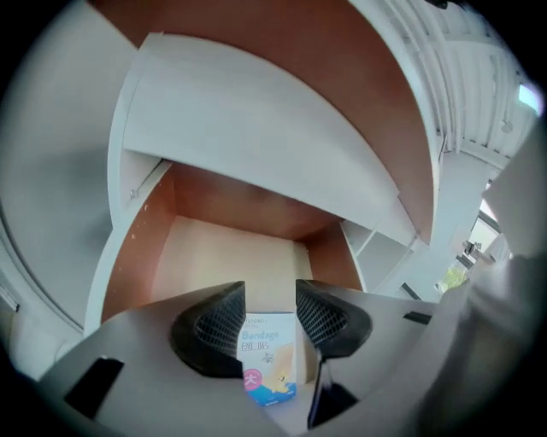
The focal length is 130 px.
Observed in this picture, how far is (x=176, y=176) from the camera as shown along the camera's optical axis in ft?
0.425

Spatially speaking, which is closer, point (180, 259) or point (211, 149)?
point (211, 149)

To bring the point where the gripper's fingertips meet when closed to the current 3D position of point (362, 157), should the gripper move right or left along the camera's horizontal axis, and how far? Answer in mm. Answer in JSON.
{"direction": "right", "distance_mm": 75}

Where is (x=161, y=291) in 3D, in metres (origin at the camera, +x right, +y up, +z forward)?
(-0.143, -0.091, 0.123)

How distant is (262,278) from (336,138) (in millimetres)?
207

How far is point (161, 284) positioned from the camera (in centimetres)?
12.8

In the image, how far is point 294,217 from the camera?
0.694 ft

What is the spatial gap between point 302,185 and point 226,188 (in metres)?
0.101

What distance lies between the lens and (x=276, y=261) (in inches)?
9.11

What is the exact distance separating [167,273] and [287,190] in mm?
183

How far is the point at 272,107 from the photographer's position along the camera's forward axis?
0.062 m

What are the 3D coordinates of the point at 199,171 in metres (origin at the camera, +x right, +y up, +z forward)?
(-0.083, 0.057, 0.131)

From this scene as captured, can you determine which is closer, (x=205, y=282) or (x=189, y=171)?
(x=189, y=171)

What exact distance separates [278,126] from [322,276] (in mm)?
244

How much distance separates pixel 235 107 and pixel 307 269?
0.887 ft

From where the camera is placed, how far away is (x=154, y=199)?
0.097 m

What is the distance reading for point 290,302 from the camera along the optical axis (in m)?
0.200

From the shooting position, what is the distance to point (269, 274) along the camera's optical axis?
21.1cm

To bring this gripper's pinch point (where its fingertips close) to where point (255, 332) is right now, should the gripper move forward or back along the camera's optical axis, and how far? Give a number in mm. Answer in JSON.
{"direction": "forward", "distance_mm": 29}

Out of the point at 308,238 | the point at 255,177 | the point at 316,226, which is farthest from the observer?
the point at 308,238

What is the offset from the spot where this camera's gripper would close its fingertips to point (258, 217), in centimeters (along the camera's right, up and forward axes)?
(-3.0, 5.9, 9.4)

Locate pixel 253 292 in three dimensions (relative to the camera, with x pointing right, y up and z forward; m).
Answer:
(-0.029, -0.110, 0.182)

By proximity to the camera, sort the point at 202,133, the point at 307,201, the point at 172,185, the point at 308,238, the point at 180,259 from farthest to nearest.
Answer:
the point at 308,238 → the point at 180,259 → the point at 172,185 → the point at 307,201 → the point at 202,133

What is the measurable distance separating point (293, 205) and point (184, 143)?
155 millimetres

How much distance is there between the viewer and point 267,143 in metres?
0.074

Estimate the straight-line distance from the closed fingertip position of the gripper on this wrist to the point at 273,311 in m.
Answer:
0.112

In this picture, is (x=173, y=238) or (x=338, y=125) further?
(x=173, y=238)
